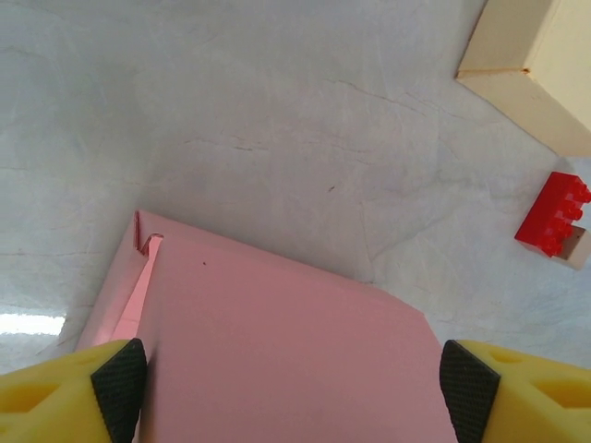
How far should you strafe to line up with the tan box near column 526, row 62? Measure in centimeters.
11.9 cm to the right
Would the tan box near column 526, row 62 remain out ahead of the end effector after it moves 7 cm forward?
Yes
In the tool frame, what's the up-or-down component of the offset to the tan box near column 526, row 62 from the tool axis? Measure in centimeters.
6.6 cm up
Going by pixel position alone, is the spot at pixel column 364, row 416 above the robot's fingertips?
No
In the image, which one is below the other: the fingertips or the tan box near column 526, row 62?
The fingertips
